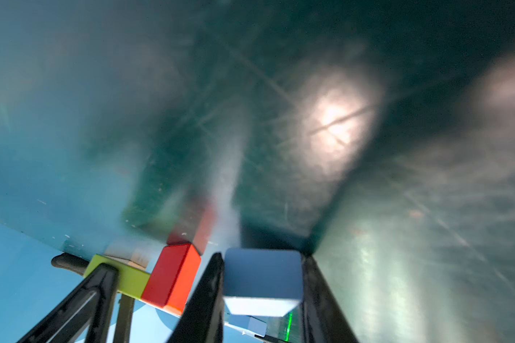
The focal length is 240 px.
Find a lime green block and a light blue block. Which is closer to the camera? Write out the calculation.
Lime green block: pixel (132, 277), depth ≈ 16.4 cm
Light blue block: pixel (263, 276), depth ≈ 8.3 cm
Compare the depths: 8.3 < 16.4
Closer: light blue block
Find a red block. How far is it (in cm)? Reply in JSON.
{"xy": [171, 280], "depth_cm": 12.9}
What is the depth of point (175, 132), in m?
0.06
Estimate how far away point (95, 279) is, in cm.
16.8
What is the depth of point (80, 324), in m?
0.16
